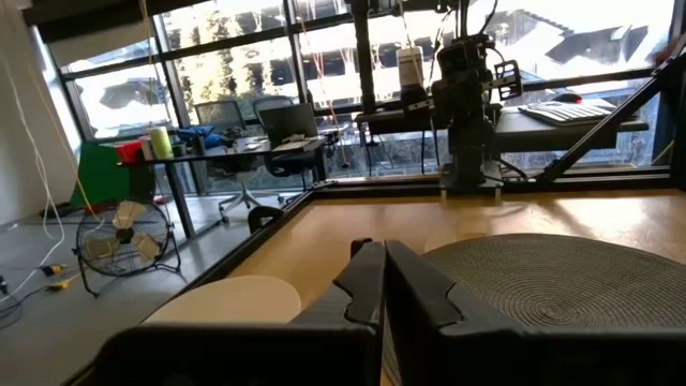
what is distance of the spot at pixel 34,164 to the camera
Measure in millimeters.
3492
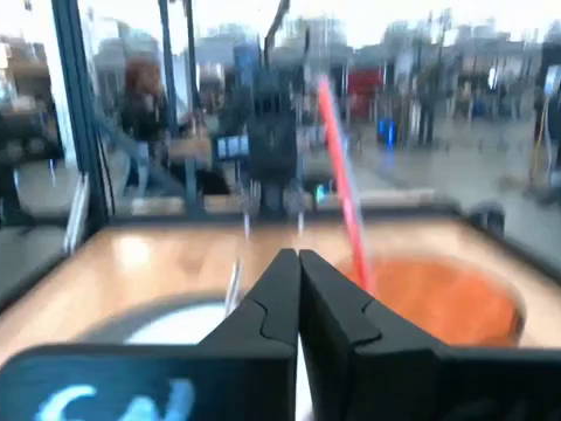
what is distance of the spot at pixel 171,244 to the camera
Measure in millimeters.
607
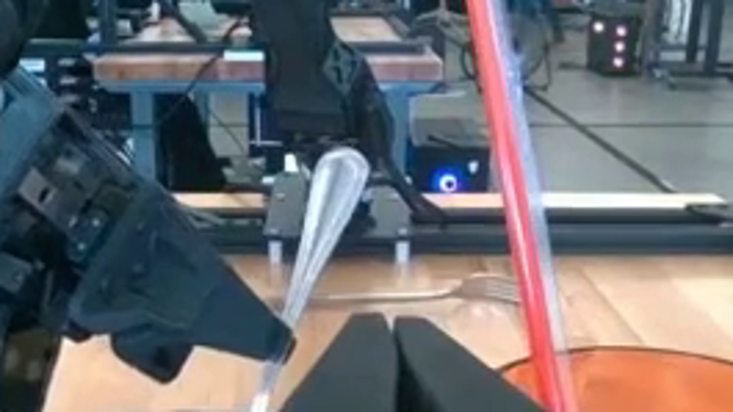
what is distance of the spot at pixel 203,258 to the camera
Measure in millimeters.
350
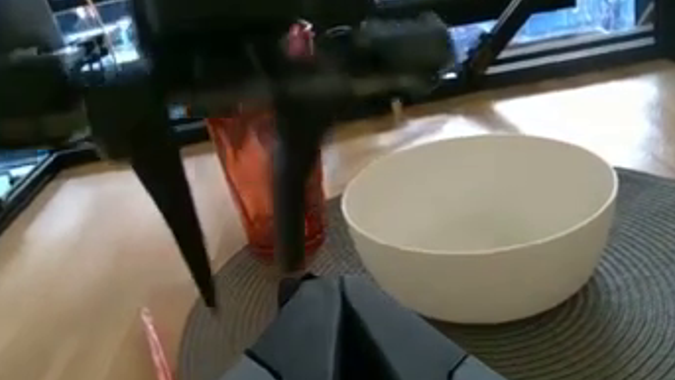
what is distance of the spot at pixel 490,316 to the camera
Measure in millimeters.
348
